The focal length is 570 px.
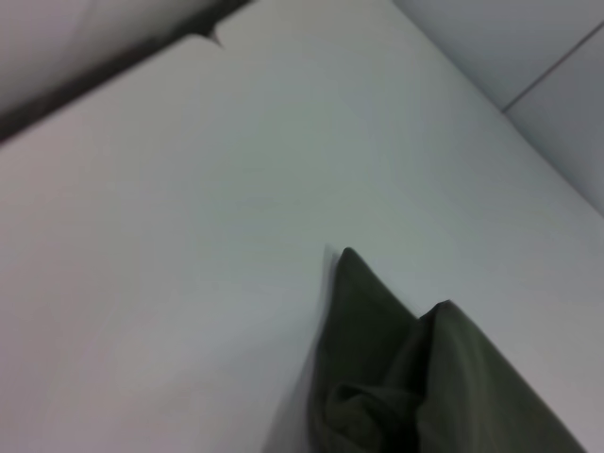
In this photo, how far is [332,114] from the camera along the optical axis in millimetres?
525

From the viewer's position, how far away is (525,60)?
0.955 meters

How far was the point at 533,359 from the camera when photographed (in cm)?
47.8

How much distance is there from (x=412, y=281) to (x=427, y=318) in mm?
29

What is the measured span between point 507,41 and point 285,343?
77.7 centimetres

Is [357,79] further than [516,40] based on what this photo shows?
No

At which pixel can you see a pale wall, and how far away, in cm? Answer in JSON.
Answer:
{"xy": [528, 48], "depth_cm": 94.5}

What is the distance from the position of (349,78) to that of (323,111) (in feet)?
0.382

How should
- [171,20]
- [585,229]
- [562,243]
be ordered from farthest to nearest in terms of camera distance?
[585,229], [562,243], [171,20]

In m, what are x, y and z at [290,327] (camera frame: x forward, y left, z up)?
(0.377, 0.004, -0.064)

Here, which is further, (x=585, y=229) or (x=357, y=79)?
(x=585, y=229)

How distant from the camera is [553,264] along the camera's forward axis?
26.75 inches

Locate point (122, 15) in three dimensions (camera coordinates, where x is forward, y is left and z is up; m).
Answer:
(0.474, 0.142, 0.176)

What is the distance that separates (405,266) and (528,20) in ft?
2.216

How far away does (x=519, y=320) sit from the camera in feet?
1.664

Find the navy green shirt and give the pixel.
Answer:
(425, 378)

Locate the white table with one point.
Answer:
(190,237)

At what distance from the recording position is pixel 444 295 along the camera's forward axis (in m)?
0.448

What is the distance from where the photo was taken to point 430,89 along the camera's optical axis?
2.660ft

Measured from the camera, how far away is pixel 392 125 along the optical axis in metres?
0.613
